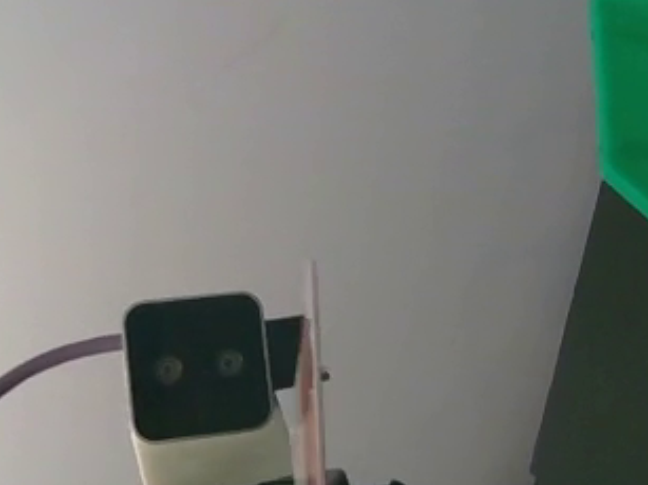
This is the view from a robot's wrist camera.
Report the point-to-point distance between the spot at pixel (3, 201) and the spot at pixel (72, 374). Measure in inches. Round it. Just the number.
6
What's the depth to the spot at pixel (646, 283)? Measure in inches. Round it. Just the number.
21
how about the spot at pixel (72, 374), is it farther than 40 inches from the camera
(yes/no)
no
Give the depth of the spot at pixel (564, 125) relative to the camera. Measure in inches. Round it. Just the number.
27
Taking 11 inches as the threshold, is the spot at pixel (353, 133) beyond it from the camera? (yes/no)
yes
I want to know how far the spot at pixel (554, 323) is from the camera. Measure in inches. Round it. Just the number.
28
